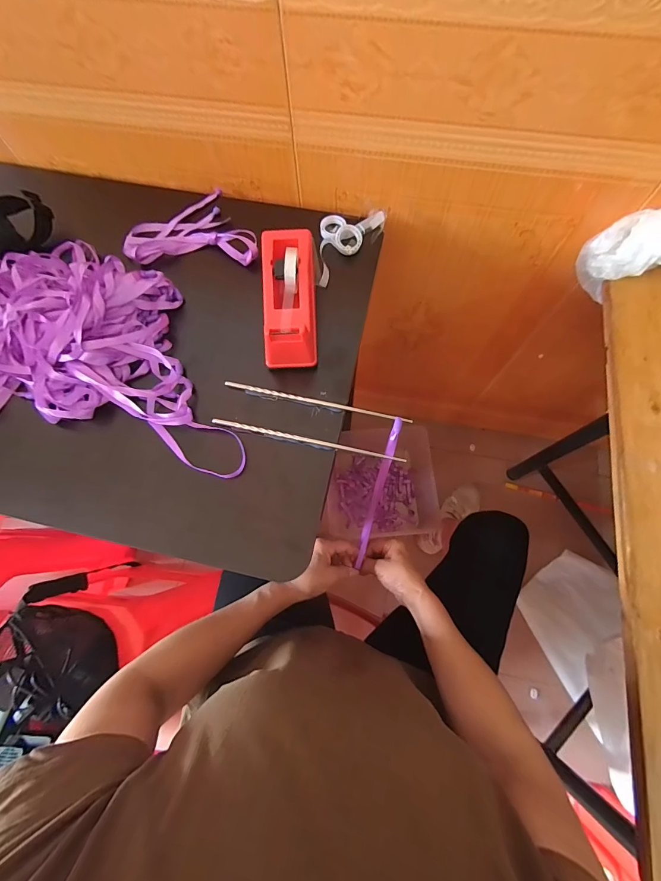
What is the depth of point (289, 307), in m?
0.401
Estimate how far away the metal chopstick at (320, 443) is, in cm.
41.4
